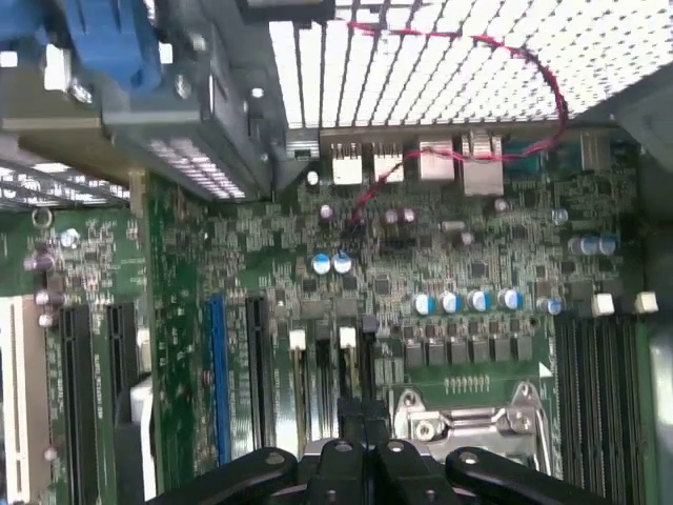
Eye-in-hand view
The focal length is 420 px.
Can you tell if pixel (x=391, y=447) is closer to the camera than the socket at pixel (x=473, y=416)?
Yep
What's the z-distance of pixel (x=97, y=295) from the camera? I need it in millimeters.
189 millimeters
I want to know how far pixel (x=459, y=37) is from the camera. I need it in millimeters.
96 millimeters
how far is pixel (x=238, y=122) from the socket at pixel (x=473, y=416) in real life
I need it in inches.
6.4 inches
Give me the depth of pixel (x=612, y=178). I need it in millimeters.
202 millimeters
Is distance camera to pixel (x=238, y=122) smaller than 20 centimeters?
Yep
